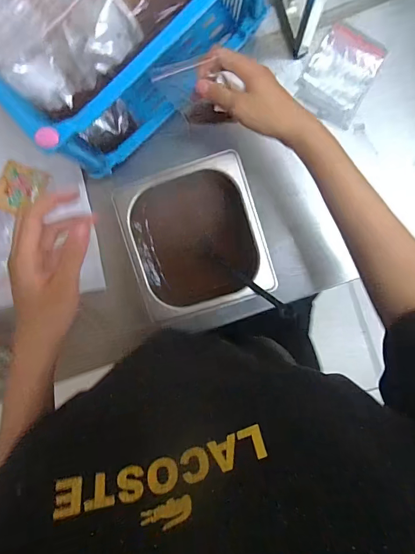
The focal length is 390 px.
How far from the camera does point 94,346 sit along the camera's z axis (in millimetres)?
581

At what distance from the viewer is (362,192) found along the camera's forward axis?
1.273 feet

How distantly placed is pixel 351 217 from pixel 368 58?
284 millimetres

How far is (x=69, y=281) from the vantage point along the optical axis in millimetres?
320

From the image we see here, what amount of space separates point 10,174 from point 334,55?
481 millimetres

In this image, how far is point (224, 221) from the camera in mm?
528

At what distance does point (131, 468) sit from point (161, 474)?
2.0 cm

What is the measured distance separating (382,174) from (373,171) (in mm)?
18

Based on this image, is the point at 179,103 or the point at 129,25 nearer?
the point at 129,25

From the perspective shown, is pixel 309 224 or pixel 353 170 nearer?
pixel 353 170

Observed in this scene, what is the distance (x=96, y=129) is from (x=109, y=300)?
0.795 feet

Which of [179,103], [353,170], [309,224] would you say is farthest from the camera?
[309,224]

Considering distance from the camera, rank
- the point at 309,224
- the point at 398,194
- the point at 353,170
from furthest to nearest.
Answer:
the point at 398,194
the point at 309,224
the point at 353,170

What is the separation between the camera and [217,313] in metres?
0.56

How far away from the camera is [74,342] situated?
571 millimetres

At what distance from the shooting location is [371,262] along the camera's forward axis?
0.39 m

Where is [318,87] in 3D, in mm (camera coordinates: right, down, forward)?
(151, -258, 550)

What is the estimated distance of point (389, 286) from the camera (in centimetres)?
37.6

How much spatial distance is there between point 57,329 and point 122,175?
29.8 centimetres

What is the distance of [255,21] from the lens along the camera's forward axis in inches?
19.68

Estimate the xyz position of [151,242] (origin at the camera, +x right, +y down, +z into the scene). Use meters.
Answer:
(-0.076, -0.046, 0.534)

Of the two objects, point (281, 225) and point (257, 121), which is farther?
point (281, 225)

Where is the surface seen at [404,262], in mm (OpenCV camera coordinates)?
(182, -14, 371)
